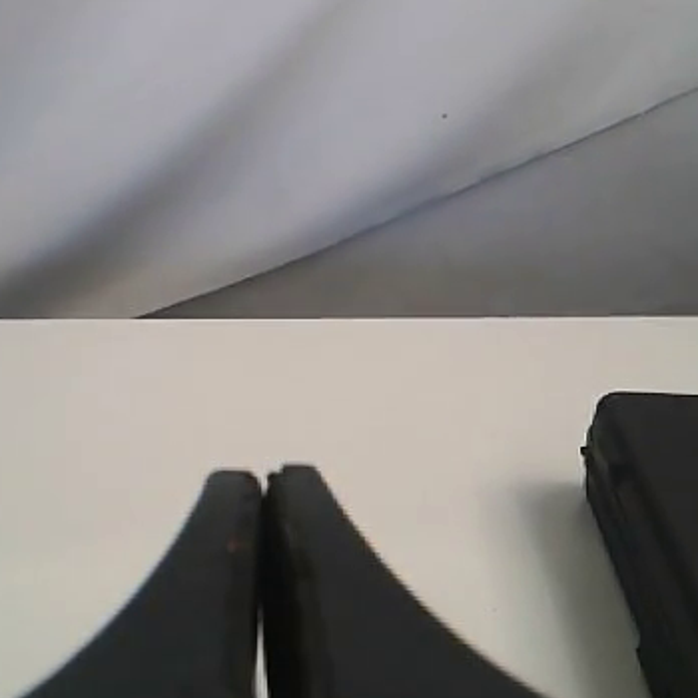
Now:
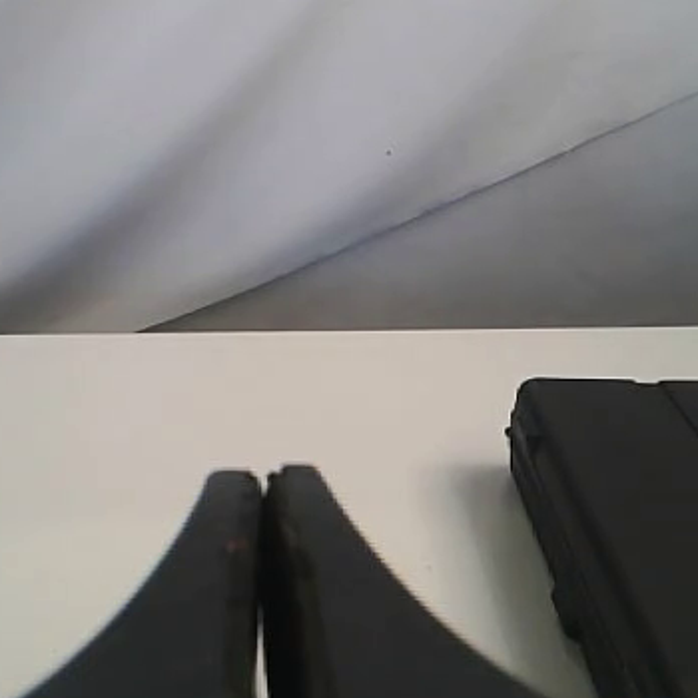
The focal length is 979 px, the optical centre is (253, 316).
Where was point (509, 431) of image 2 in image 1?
[586, 450]
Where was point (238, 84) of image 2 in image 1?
[283, 42]
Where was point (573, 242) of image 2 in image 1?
[641, 212]
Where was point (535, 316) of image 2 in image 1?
[597, 290]
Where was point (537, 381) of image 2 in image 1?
[619, 396]
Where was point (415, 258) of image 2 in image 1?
[470, 228]
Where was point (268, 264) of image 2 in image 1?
[312, 234]
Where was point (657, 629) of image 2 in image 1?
out of view
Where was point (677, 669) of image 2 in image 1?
out of view
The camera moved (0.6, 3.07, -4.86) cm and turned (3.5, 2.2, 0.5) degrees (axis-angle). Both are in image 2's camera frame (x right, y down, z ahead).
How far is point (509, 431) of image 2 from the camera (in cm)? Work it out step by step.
Same point in image 1: (586, 450)
Lens distortion: small
With the camera's turn undone = (586, 450) rotated by (-3.5, -2.2, -0.5) degrees = (549, 507)
Shift in y = 507 - 431 = 76 px
Pixels from centre = 507 - 316 = 191 px
Depth = (focal length × move down - pixels from centre × move ahead) / shift = (979 × 3.07 - 191 × (-4.86)) / 76 = (3005.53 - (-928.26)) / 76 = 3933.79 / 76 = 51.8 cm
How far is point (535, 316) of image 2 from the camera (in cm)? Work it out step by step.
Same point in image 1: (597, 290)
Lens distortion: small
With the camera's turn undone = (597, 290) rotated by (-3.5, -2.2, -0.5) degrees = (555, 347)
Shift in y = 347 - 316 = 31 px
Pixels from centre = 347 - 316 = 31 px
Depth = (focal length × move down - pixels from centre × move ahead) / shift = (979 × 3.07 - 31 × (-4.86)) / 31 = (3005.53 - (-150.66)) / 31 = 3156.19 / 31 = 101.8 cm
